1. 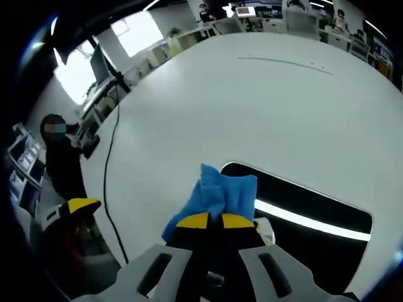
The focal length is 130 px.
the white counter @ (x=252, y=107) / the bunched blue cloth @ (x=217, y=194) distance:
6.1 inches
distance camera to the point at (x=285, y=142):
5.9 inches
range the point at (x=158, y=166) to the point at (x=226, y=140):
4.4 inches
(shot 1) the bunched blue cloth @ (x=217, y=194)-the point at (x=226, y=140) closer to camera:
The bunched blue cloth @ (x=217, y=194)
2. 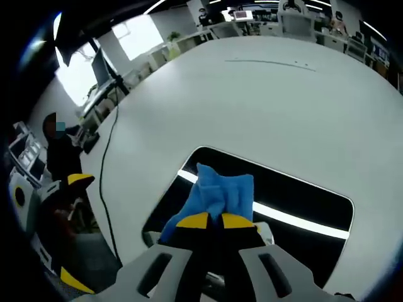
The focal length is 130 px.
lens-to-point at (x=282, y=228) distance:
3.9 inches
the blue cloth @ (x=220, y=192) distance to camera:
4.4 inches
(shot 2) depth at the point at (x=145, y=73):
141.5 inches
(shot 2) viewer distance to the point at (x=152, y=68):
140.8 inches
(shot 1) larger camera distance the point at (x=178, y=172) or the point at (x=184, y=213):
The point at (x=178, y=172)
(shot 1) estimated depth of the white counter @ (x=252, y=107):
7.8 inches
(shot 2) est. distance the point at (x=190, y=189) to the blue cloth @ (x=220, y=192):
2.1 inches
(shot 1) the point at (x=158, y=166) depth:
7.7 inches
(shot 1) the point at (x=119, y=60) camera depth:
106.6 inches
